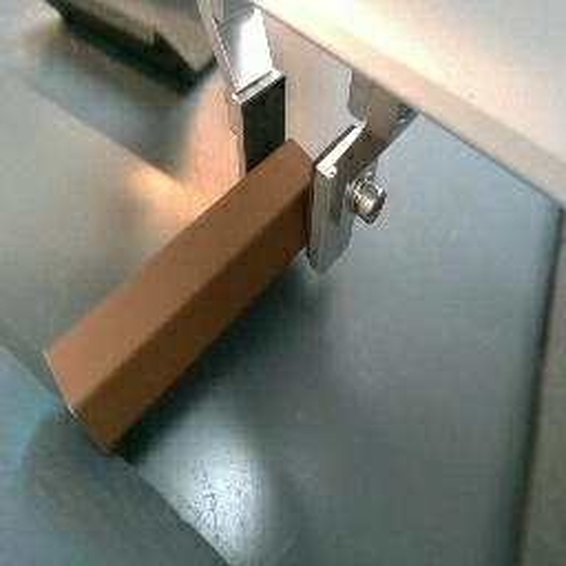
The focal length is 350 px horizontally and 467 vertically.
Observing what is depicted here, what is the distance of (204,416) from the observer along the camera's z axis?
12.9 cm

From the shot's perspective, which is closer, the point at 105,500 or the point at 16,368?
the point at 105,500

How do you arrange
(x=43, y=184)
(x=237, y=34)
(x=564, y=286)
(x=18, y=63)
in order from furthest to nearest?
(x=18, y=63) → (x=43, y=184) → (x=564, y=286) → (x=237, y=34)

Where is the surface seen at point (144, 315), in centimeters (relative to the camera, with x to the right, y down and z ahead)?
(-4.1, 0.7, 10.7)

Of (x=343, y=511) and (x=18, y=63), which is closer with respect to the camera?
(x=343, y=511)

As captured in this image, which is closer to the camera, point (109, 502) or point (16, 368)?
point (109, 502)

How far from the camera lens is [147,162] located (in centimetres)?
18.4

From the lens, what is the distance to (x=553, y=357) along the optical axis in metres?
0.133

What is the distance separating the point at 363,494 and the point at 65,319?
0.129 m

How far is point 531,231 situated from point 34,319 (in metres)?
0.234

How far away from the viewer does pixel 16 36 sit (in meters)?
0.230

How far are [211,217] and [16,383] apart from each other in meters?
0.079

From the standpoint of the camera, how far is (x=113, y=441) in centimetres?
11.1

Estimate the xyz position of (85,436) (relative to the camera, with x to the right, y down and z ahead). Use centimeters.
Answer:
(-6.4, 3.8, 11.4)

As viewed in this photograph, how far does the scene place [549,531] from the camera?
105 millimetres

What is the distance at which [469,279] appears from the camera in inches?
6.23

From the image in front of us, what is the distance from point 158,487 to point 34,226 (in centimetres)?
11.5

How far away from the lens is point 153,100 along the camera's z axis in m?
0.206

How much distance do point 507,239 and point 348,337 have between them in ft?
0.307

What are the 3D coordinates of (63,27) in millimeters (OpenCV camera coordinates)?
(-148, -133, 237)

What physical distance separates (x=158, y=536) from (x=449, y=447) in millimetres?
103

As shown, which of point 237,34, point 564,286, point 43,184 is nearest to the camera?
point 237,34

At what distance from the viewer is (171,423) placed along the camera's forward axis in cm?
12.8
